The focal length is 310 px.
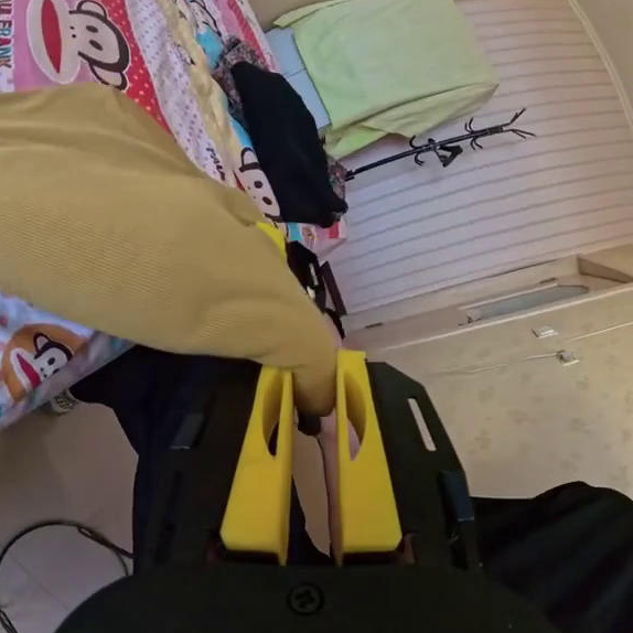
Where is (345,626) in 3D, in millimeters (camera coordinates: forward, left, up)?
(35, -5, -51)

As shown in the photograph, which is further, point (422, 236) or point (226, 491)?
point (422, 236)

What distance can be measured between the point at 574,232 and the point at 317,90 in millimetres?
2100

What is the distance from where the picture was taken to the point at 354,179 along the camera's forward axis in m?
2.201

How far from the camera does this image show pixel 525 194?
1.915m

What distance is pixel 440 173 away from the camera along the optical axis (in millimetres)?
2035

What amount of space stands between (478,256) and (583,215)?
97.1cm

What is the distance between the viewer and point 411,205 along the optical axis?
2.197 metres

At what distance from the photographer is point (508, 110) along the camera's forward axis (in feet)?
5.606

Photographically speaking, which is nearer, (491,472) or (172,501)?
(172,501)

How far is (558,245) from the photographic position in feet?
6.472

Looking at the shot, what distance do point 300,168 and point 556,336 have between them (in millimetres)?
1194

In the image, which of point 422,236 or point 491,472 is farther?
point 422,236

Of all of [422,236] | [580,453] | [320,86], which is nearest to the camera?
[580,453]

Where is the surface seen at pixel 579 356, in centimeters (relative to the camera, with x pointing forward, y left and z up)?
(88.6, -95.8, -11.4)

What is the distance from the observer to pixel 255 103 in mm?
585

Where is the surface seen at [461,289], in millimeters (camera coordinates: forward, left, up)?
(2318, -1142, 235)

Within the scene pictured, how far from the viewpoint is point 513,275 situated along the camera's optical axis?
2.131m

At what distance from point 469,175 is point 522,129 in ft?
1.847

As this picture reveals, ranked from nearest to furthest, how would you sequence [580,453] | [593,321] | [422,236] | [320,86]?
1. [580,453]
2. [593,321]
3. [320,86]
4. [422,236]

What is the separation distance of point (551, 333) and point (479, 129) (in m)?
1.515

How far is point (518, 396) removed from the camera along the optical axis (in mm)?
858

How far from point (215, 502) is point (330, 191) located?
0.784 m
